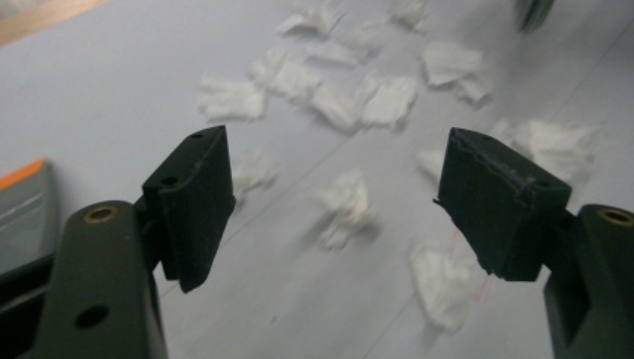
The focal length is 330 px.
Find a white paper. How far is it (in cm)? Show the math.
Location: (229, 100)
Edges: (198, 96), (264, 105)
Size in pixels = √((264 − 198)² + (105 − 96)²) = 67 px
True size ≈ 5.2 cm
Depth = focal length × true size ÷ size in pixels = 330 × 5.2 ÷ 67 = 25.6 cm
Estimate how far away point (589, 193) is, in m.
0.190
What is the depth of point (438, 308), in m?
0.160
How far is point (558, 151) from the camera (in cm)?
18.8
